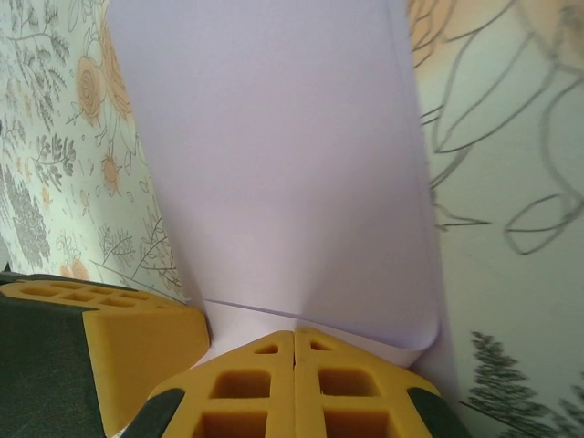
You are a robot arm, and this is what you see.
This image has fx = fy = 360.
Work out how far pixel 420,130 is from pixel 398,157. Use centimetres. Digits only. 0.6
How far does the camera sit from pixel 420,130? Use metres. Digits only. 0.061
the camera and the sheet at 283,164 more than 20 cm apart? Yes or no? No
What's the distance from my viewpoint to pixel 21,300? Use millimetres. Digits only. 99
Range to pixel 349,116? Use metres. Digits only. 0.070
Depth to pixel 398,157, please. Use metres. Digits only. 0.065
